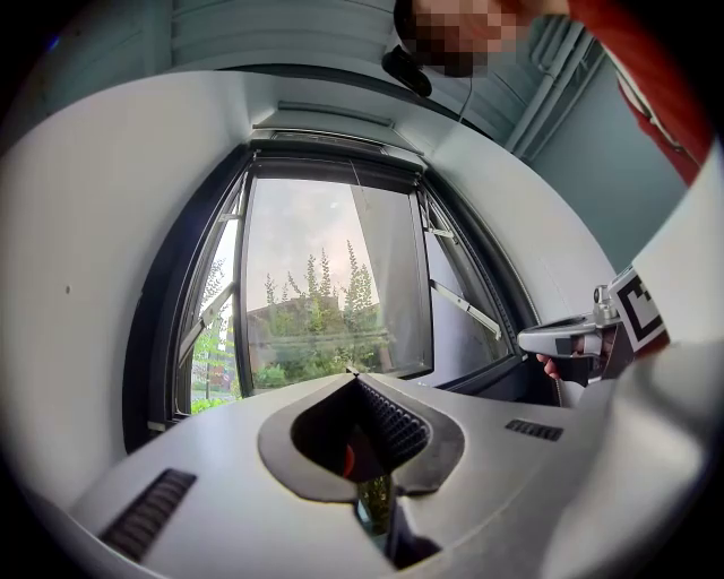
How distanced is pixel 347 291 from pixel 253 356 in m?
0.370

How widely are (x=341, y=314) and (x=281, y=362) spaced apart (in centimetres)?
24.7

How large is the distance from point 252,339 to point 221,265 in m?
0.240

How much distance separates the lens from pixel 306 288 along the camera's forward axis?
539 millimetres

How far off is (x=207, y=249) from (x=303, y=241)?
0.296m

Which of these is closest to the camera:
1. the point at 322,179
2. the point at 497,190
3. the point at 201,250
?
the point at 201,250

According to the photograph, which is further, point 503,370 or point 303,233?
point 303,233

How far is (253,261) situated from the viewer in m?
0.492

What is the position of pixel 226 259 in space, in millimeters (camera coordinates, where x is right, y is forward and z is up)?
(-381, 414, 82)

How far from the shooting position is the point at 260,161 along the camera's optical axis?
46.9 cm

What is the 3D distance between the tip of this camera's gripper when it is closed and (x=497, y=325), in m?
0.448

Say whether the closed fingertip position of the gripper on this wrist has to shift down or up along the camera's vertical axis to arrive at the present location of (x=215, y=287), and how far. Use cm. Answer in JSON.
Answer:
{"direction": "up", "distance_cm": 5.4}

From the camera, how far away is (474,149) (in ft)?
1.417

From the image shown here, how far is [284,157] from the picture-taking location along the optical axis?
0.484 meters

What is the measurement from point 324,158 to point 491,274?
655 millimetres

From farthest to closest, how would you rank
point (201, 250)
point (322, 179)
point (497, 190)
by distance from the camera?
point (322, 179)
point (497, 190)
point (201, 250)

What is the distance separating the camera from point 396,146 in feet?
2.025

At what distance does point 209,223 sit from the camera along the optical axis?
0.271m

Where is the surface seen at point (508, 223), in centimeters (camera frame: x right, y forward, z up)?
(42.2, 38.4, 18.6)

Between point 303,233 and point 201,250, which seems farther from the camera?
point 303,233

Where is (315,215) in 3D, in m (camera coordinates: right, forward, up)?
(-0.162, 0.571, 0.258)

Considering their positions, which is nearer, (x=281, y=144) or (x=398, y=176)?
(x=281, y=144)

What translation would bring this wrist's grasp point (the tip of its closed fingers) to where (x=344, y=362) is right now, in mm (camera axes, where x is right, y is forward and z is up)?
(-62, 438, -197)

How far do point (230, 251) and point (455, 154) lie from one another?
864 millimetres

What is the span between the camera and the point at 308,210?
0.565 metres

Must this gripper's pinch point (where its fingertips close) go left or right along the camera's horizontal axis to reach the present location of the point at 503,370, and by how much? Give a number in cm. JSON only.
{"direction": "right", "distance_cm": 27.7}

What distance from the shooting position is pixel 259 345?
0.471m
